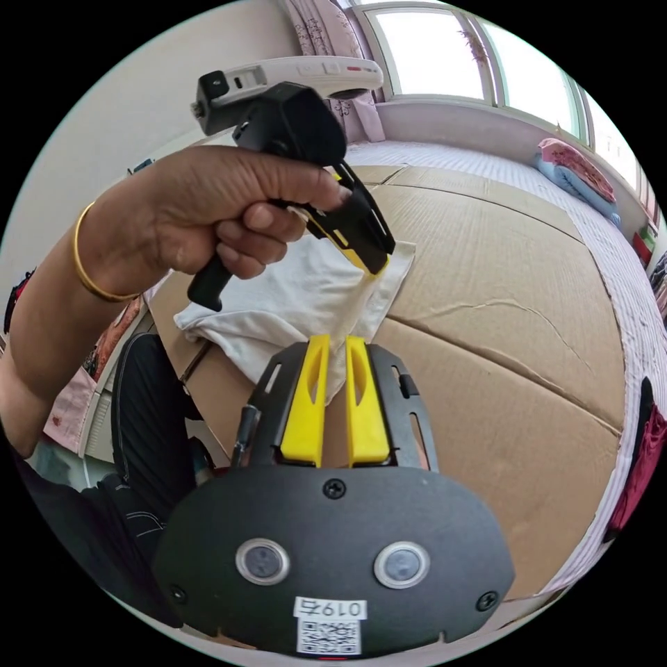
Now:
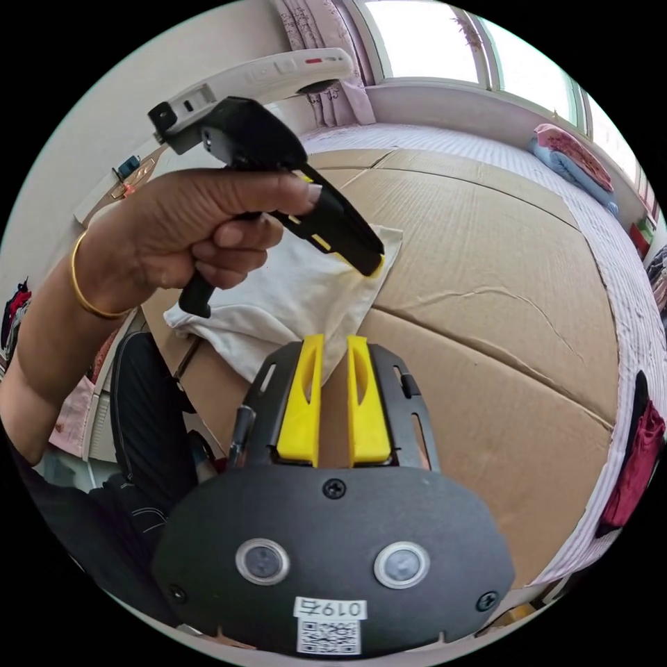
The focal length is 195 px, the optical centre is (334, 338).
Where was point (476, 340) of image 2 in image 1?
[488, 350]
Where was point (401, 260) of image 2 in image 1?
[414, 272]
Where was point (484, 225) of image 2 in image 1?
[493, 240]
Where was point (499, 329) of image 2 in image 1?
[511, 339]
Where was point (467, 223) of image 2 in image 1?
[476, 238]
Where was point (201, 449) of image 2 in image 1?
[201, 457]
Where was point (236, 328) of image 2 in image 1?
[248, 333]
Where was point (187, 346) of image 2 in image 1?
[196, 349]
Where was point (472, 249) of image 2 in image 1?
[482, 262]
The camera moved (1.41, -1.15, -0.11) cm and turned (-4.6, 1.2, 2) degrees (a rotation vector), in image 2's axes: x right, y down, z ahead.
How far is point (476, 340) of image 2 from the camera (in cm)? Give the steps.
In image 1: (488, 350)
Lens distortion: too large to triangulate
Estimated depth ≈ 22.1 cm
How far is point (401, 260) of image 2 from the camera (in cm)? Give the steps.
In image 1: (414, 272)
Lens distortion: too large to triangulate
Estimated depth ≈ 31.2 cm
